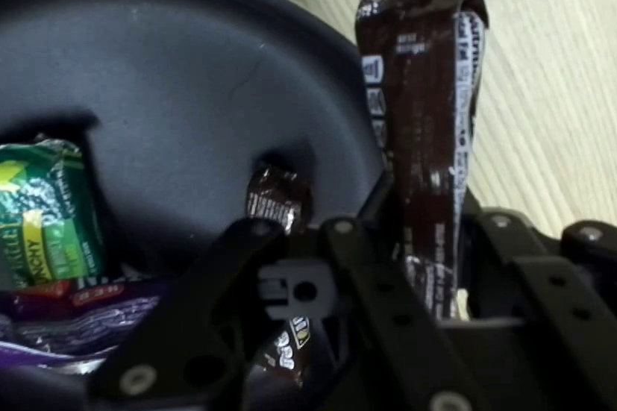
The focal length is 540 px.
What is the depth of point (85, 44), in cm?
23.5
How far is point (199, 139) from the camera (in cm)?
26.0
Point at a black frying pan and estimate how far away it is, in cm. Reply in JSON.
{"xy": [112, 45], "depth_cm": 23.6}
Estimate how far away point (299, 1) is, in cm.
23.8
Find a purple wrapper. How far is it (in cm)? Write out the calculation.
Position in the image: (56, 324)
Endpoints: (33, 287), (40, 365)
Apparent size = sqrt((40 - 33)^2 + (365 - 287)^2) = 78 px
True size ≈ 3.4 cm
Depth = focal length * true size / apparent size = 540 * 3.4 / 78 = 23.5 cm
